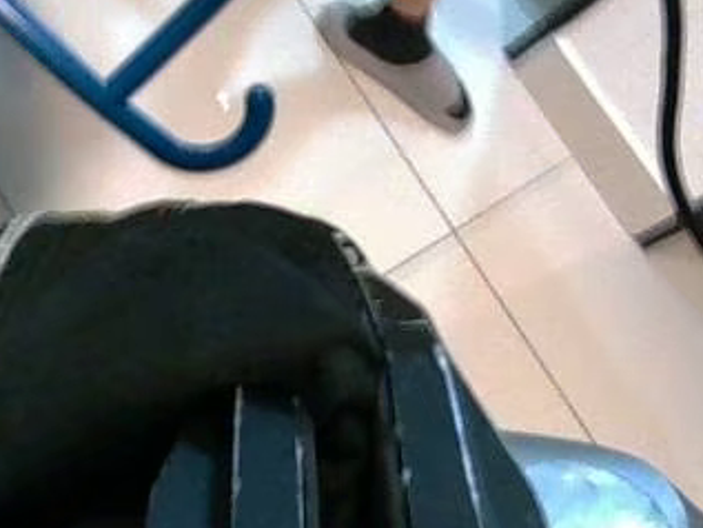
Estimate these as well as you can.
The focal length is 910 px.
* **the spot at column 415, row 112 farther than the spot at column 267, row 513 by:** 1.193 metres
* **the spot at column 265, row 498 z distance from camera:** 0.074 metres
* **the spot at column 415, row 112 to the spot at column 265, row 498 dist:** 1.217 metres
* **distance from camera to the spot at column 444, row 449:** 0.078 metres
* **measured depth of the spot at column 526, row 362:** 1.214 metres
